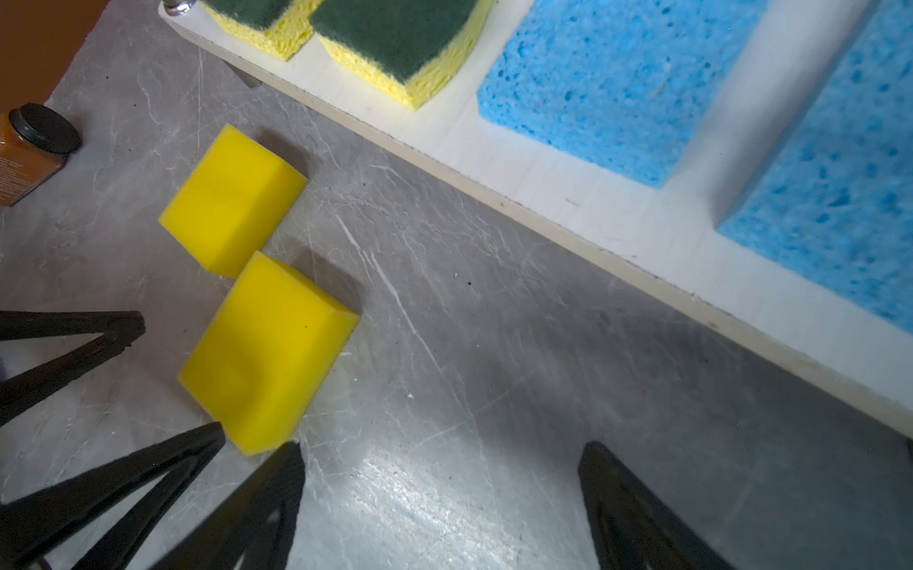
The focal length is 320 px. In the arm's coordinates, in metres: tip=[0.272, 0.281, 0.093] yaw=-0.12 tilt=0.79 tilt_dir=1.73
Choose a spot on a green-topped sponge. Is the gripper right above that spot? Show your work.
Green-topped sponge: pixel (404, 42)
Where the gripper would land: (484, 422)
Gap right in the image ≈ -0.012 m
Gap up in the image ≈ 0.142 m
Image right, in the arm's axes = (cos(yaw), sin(yaw)) = (cos(-0.12), sin(-0.12)) = (0.993, -0.120)
Image up, in the arm's axes = (-sin(yaw), cos(yaw)) = (0.120, 0.993)
Move = gap right · image right + gap up · image up = -0.012 · (0.993, -0.120) + 0.142 · (0.120, 0.993) = (0.005, 0.142) m
Goal = tip + move = (0.272, 0.281) + (0.005, 0.142) = (0.277, 0.423) m
Distance to move = √(0.005² + 0.142²) = 0.142 m
Lined up (within 0.02 m)? 0.142 ≥ 0.02, so no
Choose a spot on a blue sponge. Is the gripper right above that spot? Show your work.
Blue sponge: pixel (607, 76)
Where the gripper would land: (484, 422)
Gap right in the image ≈ 0.061 m
Gap up in the image ≈ 0.116 m
Image right, in the arm's axes = (cos(yaw), sin(yaw)) = (cos(-0.12), sin(-0.12)) = (0.993, -0.120)
Image up, in the arm's axes = (-sin(yaw), cos(yaw)) = (0.120, 0.993)
Move = gap right · image right + gap up · image up = 0.061 · (0.993, -0.120) + 0.116 · (0.120, 0.993) = (0.074, 0.108) m
Goal = tip + move = (0.272, 0.281) + (0.074, 0.108) = (0.346, 0.389) m
Distance to move = √(0.074² + 0.108²) = 0.131 m
Lined up (within 0.02 m)? 0.131 ≥ 0.02, so no
